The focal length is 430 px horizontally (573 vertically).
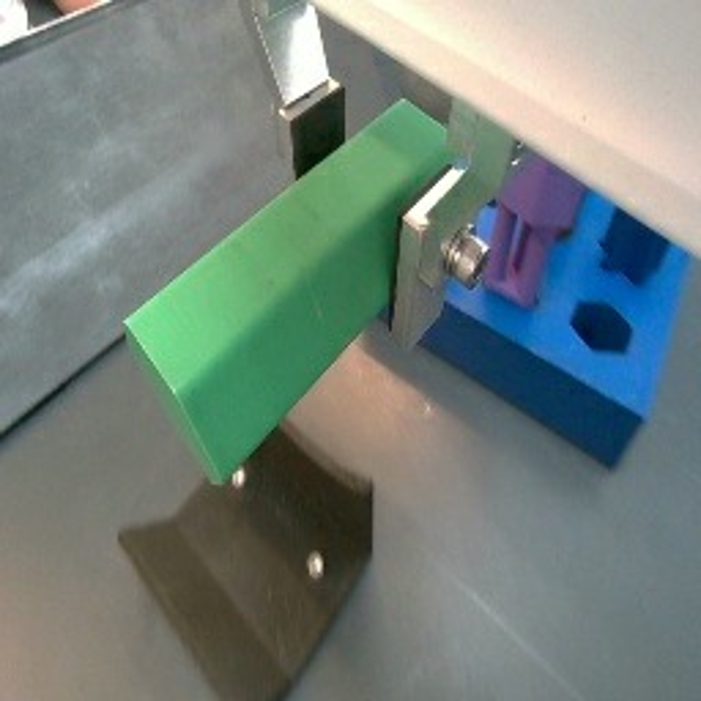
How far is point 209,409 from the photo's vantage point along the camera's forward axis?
3.74 inches

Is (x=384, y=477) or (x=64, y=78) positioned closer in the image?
(x=384, y=477)

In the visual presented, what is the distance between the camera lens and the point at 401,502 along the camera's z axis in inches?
11.94

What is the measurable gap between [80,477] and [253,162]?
0.958 ft

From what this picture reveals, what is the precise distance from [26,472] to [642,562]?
1.458ft

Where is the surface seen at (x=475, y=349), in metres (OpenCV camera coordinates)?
(0.105, -0.001, 0.338)

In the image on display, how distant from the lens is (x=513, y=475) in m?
0.310

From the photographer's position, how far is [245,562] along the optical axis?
278 millimetres

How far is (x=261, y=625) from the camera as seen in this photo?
0.848 feet

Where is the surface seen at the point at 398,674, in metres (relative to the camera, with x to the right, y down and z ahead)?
(0.033, 0.143, 0.248)

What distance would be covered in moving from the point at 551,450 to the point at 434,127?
0.832ft

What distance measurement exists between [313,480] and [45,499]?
0.208 metres

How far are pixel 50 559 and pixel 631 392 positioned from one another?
0.403 metres

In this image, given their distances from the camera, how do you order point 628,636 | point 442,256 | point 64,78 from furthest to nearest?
point 64,78, point 628,636, point 442,256

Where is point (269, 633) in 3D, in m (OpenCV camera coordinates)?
(-0.044, 0.128, 0.256)

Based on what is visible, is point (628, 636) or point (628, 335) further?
point (628, 335)

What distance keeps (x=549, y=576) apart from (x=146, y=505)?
280mm

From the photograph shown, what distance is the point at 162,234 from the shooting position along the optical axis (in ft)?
1.365

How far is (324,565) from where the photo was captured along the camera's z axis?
0.275 m

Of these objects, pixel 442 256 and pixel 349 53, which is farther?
pixel 349 53

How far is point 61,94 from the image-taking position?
385 millimetres

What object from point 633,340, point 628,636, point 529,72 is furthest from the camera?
point 633,340

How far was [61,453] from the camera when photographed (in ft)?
1.101
